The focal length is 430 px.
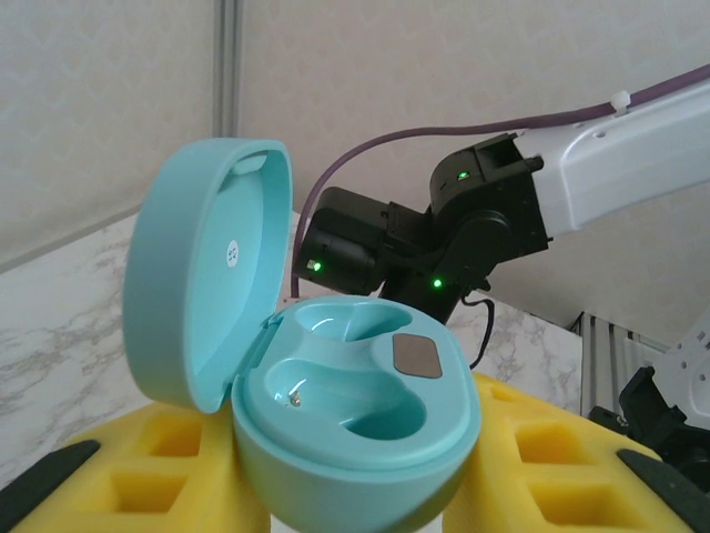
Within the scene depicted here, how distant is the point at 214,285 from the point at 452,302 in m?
0.253

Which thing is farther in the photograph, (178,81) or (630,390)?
(178,81)

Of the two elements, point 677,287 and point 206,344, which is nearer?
point 206,344

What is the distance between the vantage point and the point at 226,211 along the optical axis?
0.275 ft

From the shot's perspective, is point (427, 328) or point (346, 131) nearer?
point (427, 328)

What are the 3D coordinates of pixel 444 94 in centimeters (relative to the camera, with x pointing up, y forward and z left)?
(26.0, 65.8, -14.0)

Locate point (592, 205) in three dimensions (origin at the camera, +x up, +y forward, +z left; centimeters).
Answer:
(3.6, 25.6, -14.3)

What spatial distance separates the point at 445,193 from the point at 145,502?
241 millimetres

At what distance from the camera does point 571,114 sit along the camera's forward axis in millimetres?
262

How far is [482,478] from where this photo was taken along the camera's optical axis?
6.1 cm

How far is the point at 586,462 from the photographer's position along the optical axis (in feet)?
0.203

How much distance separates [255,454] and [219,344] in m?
0.027

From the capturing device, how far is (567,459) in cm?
6.6

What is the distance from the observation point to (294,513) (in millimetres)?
63

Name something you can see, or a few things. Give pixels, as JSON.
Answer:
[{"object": "charging case", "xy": [355, 426]}]

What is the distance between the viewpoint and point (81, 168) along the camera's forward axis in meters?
0.613

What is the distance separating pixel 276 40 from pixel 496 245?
638mm

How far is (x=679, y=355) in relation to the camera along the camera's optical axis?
14.53 inches
